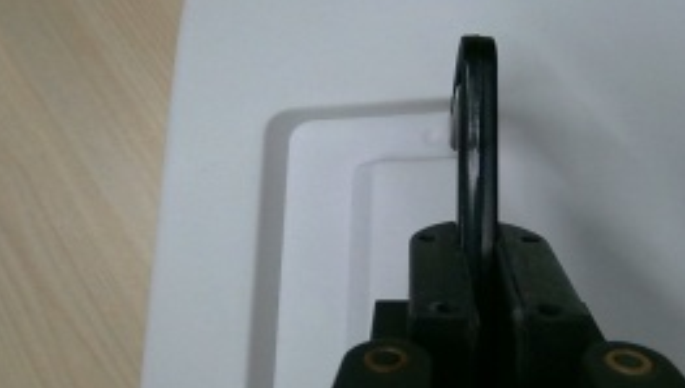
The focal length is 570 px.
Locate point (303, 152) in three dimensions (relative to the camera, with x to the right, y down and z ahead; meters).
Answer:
(-0.010, -0.012, 0.164)

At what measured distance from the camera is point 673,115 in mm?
117

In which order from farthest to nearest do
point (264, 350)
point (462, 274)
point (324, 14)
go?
1. point (324, 14)
2. point (264, 350)
3. point (462, 274)

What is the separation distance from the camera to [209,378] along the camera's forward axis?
0.144 m

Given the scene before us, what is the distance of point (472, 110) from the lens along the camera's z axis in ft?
0.301

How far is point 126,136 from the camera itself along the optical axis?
0.216 meters

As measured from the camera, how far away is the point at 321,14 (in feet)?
0.541

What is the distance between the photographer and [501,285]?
0.083 metres

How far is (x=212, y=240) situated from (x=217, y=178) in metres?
0.018

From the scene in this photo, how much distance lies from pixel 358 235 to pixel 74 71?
144mm

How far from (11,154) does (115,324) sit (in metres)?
0.081

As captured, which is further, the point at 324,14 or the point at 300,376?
the point at 324,14

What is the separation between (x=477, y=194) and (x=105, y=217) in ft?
0.525

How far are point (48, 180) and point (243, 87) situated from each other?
0.099m

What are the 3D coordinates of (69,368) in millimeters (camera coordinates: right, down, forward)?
(-92, 60, 203)

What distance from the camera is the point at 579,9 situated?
0.440ft

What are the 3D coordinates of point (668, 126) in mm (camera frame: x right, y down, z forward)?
(72, -15, 117)

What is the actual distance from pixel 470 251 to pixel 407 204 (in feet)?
0.176

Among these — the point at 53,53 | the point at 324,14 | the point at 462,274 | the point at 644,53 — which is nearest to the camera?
the point at 462,274

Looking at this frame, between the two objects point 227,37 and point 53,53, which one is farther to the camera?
point 53,53

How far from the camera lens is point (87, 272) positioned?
0.685ft

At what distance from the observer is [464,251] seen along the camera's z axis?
0.299ft

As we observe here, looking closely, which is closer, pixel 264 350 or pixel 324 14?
pixel 264 350
